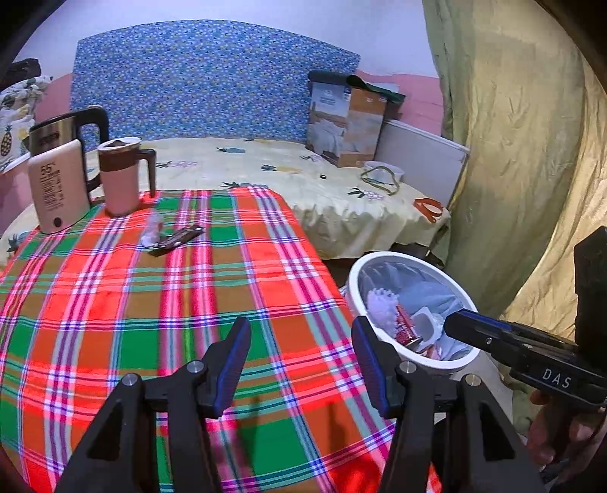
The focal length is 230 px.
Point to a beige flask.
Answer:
[57,193]

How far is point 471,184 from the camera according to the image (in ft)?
2.73

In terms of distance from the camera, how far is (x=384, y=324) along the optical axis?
25.4 centimetres

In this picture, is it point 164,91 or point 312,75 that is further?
point 312,75

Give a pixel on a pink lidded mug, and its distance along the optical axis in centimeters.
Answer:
(121, 175), 29.5 centimeters

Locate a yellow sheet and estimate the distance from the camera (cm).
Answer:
(304, 182), 85.6 cm

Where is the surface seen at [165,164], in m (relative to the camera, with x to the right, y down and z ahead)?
(-0.578, -0.415, 0.816)

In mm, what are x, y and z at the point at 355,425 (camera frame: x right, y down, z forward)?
(47, 141, 162)

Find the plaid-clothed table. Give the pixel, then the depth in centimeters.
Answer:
[114,303], 19.9 centimeters

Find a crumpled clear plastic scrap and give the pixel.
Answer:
(152, 231)

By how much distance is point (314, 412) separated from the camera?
16.8 cm

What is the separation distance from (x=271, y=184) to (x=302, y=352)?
0.67 m

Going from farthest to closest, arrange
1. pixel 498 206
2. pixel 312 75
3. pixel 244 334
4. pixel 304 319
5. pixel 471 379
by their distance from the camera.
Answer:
pixel 312 75
pixel 498 206
pixel 304 319
pixel 244 334
pixel 471 379

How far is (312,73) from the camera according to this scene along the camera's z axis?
3.686 ft

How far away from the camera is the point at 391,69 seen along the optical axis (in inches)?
44.04

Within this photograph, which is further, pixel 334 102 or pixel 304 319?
pixel 334 102

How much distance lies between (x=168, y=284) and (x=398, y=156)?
1412mm

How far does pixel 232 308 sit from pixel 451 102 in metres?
1.37

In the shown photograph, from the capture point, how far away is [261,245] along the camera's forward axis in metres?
0.34

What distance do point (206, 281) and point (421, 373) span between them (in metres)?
0.25

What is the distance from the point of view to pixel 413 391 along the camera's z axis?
62 millimetres

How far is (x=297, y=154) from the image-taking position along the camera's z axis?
4.297ft

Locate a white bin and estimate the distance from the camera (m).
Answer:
(355, 283), 0.314 m
